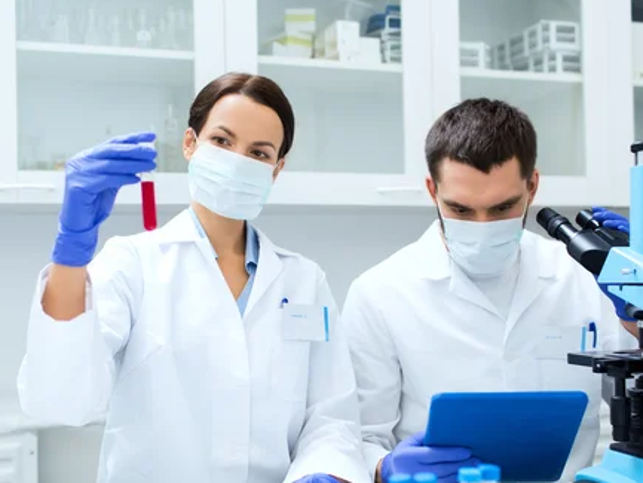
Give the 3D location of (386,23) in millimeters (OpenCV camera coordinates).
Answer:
(195, -654, 2265)

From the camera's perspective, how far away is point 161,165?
6.68 feet

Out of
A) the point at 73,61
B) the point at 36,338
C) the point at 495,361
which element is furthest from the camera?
the point at 73,61

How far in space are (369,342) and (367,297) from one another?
0.09 meters

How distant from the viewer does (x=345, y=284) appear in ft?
8.25

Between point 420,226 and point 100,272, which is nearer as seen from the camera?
point 100,272

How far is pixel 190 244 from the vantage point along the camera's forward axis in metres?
1.38

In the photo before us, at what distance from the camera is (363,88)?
2283mm

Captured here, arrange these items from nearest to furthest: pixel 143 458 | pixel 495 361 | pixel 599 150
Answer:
pixel 143 458, pixel 495 361, pixel 599 150

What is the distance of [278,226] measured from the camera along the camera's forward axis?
2.44 metres

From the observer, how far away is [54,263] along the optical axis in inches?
41.1

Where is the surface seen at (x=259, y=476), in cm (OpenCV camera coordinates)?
(-11, 41, 129)

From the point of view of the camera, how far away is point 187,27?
208 cm

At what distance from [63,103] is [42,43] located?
0.52 feet

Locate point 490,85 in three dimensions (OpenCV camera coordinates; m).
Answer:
(0.53, -0.49, 2.38)

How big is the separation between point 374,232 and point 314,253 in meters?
0.23

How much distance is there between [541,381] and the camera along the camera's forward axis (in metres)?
1.50

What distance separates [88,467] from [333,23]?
4.89ft

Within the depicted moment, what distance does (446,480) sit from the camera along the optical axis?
3.44 feet

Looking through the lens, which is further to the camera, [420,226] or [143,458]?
[420,226]

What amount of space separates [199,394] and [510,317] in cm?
64

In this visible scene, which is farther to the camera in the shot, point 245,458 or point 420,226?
point 420,226

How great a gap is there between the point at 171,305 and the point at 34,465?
940mm
